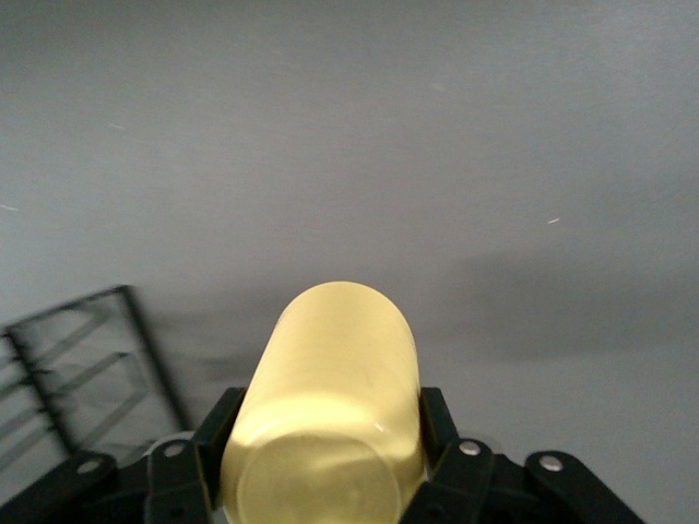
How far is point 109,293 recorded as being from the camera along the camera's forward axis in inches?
14.33

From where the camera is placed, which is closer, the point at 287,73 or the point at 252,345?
the point at 287,73

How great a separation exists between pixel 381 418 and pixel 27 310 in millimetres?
405

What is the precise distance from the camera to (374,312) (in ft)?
0.555

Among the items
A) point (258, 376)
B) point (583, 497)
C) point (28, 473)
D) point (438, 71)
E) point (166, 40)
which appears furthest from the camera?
point (28, 473)

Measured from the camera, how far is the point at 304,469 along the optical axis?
11.3 cm

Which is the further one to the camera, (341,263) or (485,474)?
(341,263)

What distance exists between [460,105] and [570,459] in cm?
24.3

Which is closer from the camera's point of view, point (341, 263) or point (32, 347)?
point (341, 263)

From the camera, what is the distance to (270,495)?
0.377 feet

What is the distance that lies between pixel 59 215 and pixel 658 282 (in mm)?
472

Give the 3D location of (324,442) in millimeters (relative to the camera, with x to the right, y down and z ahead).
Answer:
(-7, 47, 112)

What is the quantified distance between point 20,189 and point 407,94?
0.330 meters

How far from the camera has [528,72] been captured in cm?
27.8

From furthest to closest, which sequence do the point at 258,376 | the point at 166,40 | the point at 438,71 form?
the point at 166,40, the point at 438,71, the point at 258,376

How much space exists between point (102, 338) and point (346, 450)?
0.348 m

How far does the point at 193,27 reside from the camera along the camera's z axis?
30.2 centimetres

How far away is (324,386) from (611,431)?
31.4cm

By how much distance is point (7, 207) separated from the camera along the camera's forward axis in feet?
1.182

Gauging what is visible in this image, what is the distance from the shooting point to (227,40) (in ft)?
0.988

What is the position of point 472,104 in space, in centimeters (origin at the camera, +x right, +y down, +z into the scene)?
(8.2, -10.9, 28.8)

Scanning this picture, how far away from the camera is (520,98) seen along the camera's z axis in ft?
0.927

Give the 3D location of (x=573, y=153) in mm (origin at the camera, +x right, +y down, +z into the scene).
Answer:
(151, -75, 286)
